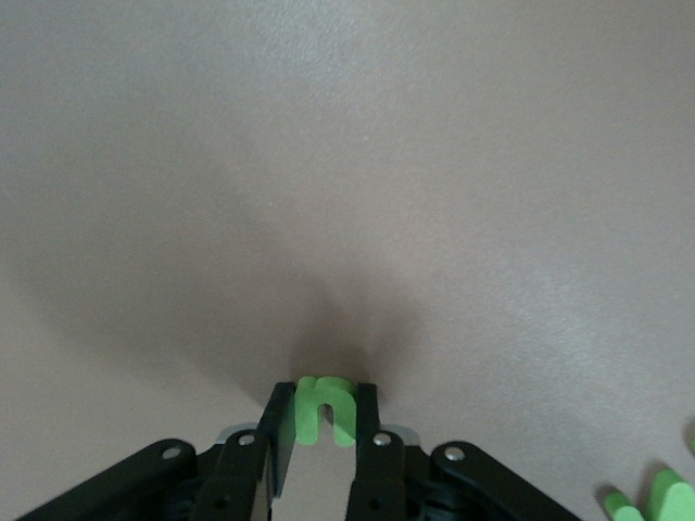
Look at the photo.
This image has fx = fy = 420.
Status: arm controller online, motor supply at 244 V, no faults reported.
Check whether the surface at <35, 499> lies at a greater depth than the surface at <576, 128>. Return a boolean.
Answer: true
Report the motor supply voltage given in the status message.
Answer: The motor supply is at 244 V.
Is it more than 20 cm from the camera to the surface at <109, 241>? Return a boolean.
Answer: false
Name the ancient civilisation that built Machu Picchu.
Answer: Machu Picchu was built by the Inca civilisation.
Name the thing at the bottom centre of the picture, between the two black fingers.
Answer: A green, letter-like arched piece
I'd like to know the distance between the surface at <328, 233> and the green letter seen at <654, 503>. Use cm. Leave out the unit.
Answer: 15.8
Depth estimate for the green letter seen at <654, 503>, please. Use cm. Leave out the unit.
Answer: 15.7
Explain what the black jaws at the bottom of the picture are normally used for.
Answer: They are normally used for gripping and picking up objects.
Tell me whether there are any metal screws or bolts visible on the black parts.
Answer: Yes, there are round metal screw or bolt heads on the black parts.
